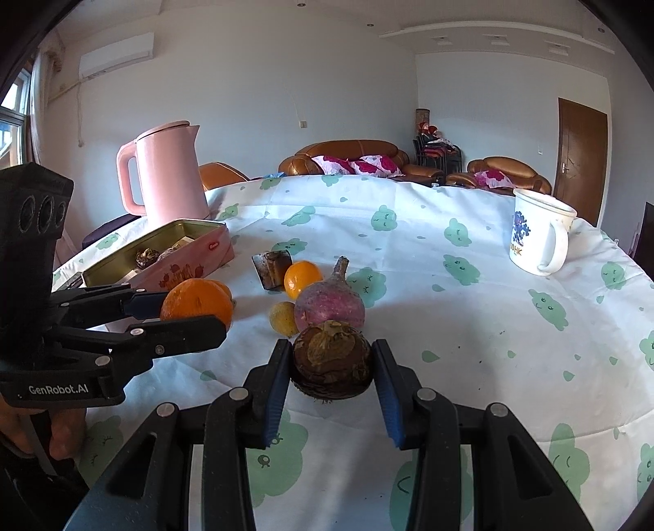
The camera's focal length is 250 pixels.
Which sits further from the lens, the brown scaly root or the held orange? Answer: the held orange
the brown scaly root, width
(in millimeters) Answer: 35mm
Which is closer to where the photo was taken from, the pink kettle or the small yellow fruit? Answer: the small yellow fruit
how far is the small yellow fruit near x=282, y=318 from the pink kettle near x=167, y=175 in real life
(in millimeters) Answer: 394mm
